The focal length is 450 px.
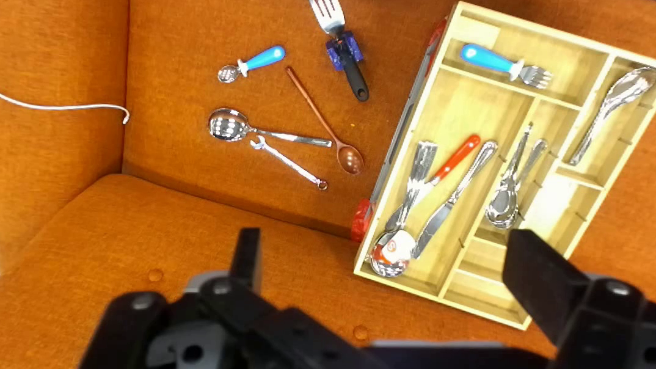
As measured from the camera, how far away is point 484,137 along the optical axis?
70.5 centimetres

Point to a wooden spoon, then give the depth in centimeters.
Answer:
[318,115], 82.5 centimeters

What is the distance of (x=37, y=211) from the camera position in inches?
32.82

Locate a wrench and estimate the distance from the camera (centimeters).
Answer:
(287, 162), 86.6 centimeters

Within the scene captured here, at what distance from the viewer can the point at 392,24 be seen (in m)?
0.77

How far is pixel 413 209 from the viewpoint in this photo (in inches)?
29.64

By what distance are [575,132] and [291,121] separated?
1.505ft

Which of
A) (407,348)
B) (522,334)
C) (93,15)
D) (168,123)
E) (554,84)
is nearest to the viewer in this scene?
(407,348)

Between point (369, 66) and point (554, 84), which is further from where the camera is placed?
point (369, 66)

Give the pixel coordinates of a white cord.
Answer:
(52, 107)

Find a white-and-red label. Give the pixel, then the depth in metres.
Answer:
[392, 255], 0.745 metres

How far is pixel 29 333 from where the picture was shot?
61.6cm

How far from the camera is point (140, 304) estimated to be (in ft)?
0.34

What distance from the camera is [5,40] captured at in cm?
70.3

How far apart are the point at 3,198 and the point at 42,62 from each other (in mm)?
286

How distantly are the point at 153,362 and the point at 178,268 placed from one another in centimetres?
70.4

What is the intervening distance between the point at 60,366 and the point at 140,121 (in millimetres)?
464

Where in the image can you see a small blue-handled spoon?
[263, 58]

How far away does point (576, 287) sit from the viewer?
0.13m

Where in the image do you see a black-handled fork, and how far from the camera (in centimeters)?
(343,48), 74.1 centimeters

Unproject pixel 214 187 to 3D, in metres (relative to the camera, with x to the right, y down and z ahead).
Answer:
(-0.232, 0.006, 0.901)

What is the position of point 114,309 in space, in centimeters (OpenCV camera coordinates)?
(-5.0, 2.9, 10.2)

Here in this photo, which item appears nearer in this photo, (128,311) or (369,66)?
(128,311)
